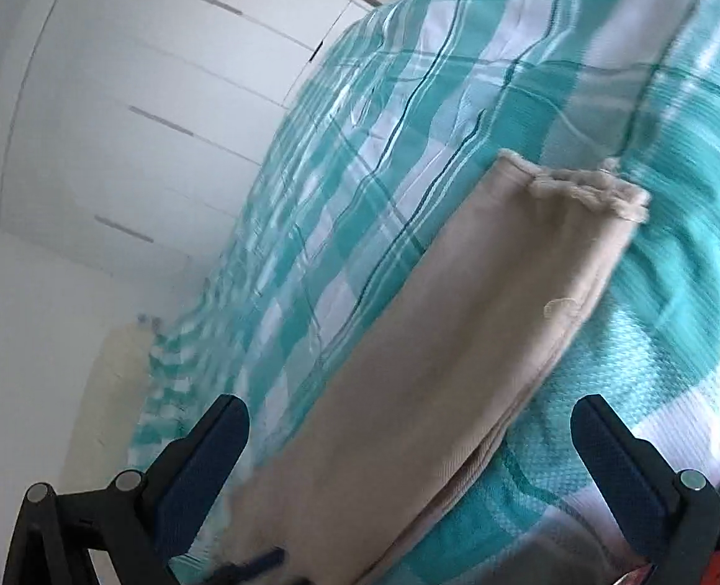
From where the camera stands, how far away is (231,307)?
108.4 centimetres

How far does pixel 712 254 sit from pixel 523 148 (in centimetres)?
16.2

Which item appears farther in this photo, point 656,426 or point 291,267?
point 291,267

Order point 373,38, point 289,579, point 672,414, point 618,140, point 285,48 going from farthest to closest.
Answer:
point 285,48 > point 373,38 > point 289,579 > point 618,140 > point 672,414

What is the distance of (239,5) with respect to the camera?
166.8cm

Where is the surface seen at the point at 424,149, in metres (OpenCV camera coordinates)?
(0.064, -0.146, 0.366)

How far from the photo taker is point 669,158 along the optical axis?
0.343 ft

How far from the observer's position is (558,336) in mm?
130

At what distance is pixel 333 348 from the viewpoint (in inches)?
15.99

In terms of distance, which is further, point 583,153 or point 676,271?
point 583,153

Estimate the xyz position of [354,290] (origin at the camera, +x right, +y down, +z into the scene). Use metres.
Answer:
(-0.006, -0.002, 0.402)

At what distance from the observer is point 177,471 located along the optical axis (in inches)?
2.86

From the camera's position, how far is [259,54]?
1870 mm

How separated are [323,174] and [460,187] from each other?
422 mm

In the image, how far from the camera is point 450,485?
0.158m

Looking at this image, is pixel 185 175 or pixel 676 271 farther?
pixel 185 175

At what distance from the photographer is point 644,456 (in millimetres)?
64

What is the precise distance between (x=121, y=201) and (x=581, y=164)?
2660mm

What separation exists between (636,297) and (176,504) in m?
0.153

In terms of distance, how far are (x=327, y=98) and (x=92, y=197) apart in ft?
6.792

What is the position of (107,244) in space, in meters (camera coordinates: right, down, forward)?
(-1.792, -0.322, 2.238)

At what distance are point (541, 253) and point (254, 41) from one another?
2312mm

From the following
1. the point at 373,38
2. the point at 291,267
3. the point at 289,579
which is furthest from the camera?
the point at 373,38
